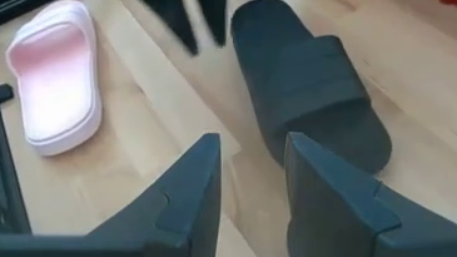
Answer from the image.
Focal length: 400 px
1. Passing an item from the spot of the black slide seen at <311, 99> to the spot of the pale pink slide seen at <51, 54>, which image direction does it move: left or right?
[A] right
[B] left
[B]
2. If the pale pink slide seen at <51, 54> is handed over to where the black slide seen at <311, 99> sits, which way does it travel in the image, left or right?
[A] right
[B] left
[A]
